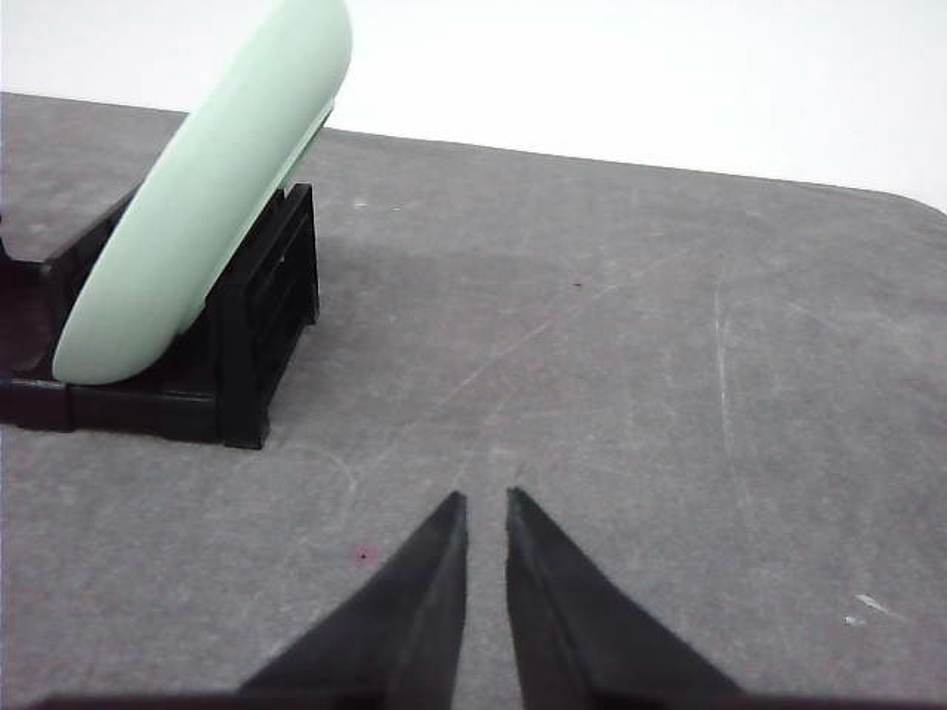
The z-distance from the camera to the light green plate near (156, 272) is 21.8 cm.
